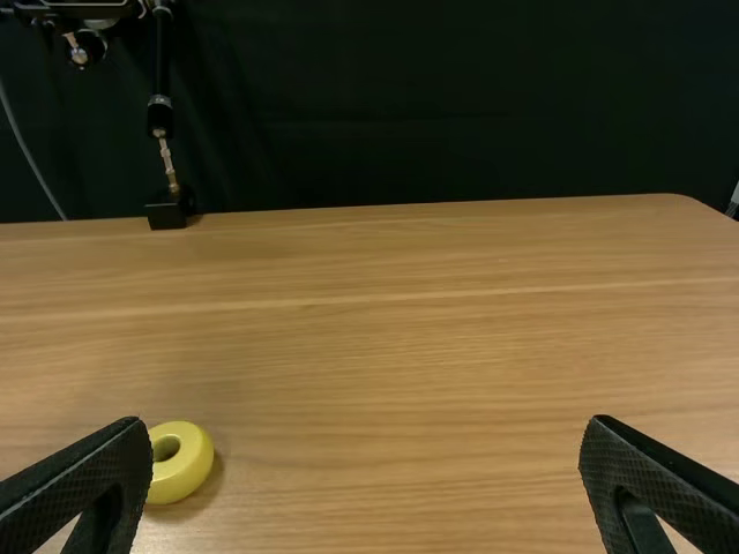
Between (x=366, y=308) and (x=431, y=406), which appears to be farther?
(x=366, y=308)

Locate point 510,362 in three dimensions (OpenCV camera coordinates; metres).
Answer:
(0.113, 0.064, 0.339)

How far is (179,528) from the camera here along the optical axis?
23.7 cm

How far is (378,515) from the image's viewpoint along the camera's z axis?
0.787 feet

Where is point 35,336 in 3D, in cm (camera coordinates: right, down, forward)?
(-28.8, 5.1, 39.1)

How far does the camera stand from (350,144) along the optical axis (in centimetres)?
68.9

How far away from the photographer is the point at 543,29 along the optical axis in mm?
611

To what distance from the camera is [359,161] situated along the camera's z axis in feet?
2.304

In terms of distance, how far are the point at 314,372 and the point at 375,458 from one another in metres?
0.089

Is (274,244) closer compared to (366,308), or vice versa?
(366,308)

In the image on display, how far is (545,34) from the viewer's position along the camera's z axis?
61.3cm

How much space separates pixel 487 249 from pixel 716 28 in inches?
19.12

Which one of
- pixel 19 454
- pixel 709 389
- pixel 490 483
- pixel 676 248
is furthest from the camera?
pixel 676 248

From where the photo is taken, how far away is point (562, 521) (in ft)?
0.765

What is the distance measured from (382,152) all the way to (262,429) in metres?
0.509

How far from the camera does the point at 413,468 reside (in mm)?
264

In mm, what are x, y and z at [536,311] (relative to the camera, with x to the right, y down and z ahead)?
(153, 28, 395)

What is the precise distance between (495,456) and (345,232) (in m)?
0.340

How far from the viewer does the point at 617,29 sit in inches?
24.08

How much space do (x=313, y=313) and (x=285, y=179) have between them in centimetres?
37.3

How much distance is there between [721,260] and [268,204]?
0.604 m

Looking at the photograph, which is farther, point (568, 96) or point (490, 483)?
point (568, 96)

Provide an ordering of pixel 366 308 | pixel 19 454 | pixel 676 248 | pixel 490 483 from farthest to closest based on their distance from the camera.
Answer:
pixel 676 248 > pixel 366 308 > pixel 19 454 > pixel 490 483
